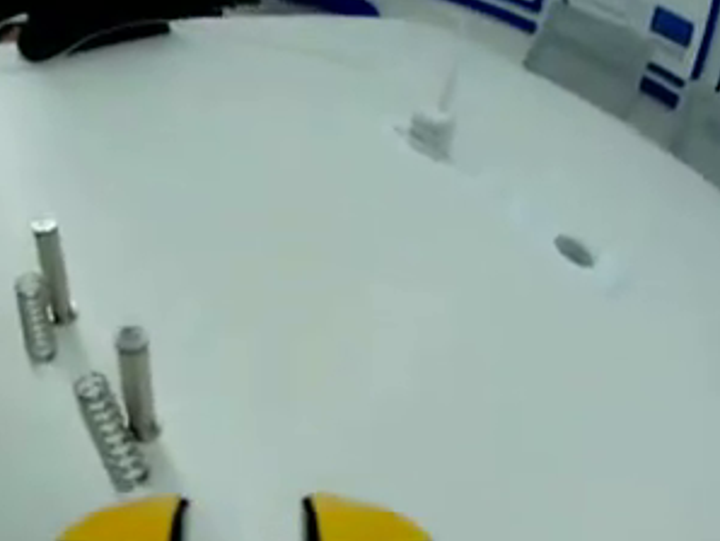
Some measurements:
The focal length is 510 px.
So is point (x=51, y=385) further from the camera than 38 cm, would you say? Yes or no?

No

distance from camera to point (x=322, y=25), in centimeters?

85.1 cm

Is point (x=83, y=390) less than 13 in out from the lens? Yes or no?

Yes

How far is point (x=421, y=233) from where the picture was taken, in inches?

14.2 in

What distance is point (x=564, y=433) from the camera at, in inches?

9.8 in

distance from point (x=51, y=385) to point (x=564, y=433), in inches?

10.1 in

